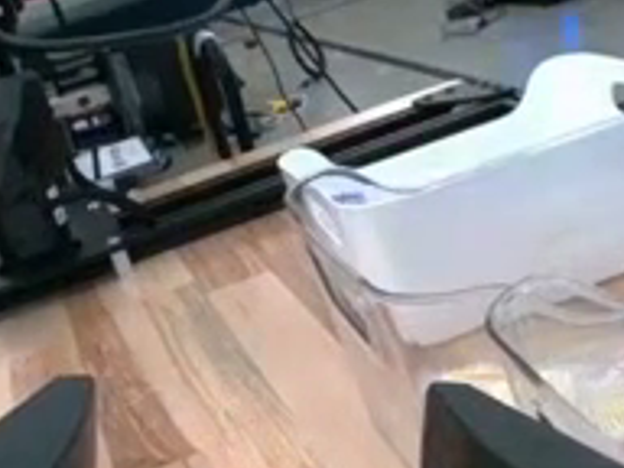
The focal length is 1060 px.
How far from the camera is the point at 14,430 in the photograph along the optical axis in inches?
3.44

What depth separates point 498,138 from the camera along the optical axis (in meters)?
0.639

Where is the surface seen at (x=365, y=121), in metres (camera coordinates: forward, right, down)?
(0.853, 0.039, -0.089)

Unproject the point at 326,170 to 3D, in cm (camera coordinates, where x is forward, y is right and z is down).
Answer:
(57.7, 0.6, -3.4)

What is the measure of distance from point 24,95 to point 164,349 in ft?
0.536

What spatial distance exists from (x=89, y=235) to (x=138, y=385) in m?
0.206

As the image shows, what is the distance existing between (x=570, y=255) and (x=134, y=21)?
0.709 metres

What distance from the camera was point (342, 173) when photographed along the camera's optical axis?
571 mm

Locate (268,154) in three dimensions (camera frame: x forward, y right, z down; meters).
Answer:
(0.868, -0.039, -0.065)

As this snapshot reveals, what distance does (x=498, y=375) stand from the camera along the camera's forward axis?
485mm

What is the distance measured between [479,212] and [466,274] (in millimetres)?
32

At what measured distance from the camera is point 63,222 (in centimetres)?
73.7

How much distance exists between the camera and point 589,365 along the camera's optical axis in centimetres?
46.2

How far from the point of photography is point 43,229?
72.3 cm

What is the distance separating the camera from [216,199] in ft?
2.552

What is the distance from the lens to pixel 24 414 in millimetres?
91

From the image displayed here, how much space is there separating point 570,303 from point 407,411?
108mm
